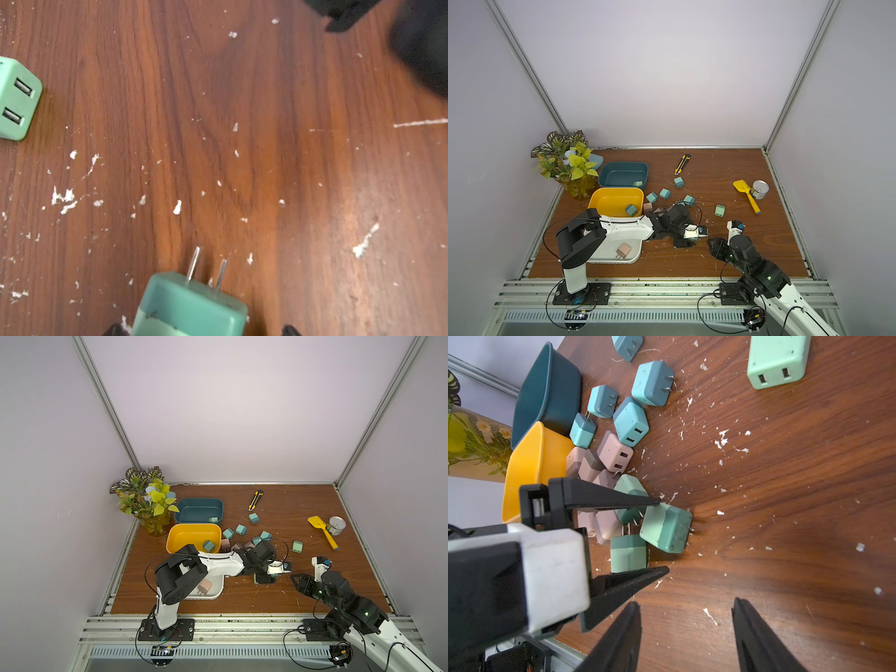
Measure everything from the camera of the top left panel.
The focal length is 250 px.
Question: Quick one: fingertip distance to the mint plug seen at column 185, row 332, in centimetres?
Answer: 0.6cm

